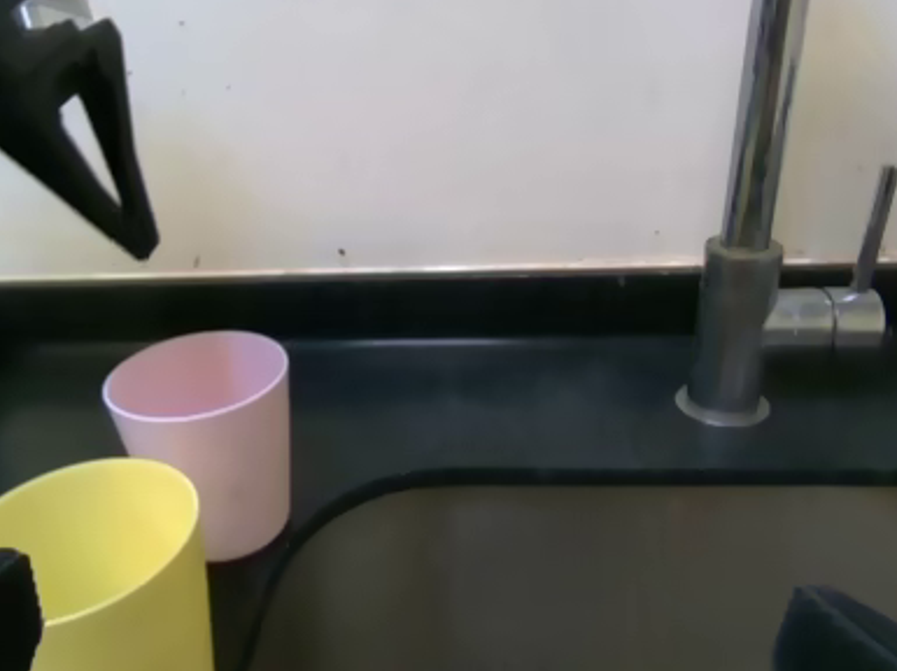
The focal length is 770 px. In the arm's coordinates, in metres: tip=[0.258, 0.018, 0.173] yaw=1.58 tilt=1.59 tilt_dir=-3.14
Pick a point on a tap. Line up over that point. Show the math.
Tap: pixel (760, 171)
Where the gripper would land: below the picture
Offset right in the picture ≈ 0.172 m
Offset up in the picture ≈ 0.312 m
Picture right, in the arm's axes = (cos(yaw), sin(yaw)) = (cos(1.58), sin(1.58)) = (-0.009, 1.000)
Picture up, in the arm's axes = (-sin(yaw), cos(yaw)) = (-1.000, -0.009)
Move = offset right × picture right + offset up × picture up = 0.172 × (-0.009, 1.000) + 0.312 × (-1.000, -0.009) = (-0.314, 0.169) m
New position = tip + move = (0.258, 0.018) + (-0.314, 0.169) = (-0.056, 0.187) m
Distance to move = √((-0.314)² + 0.169²) = 0.357 m
Lined up to begin with (within 0.02 m)? 0.357 ≥ 0.02, so no
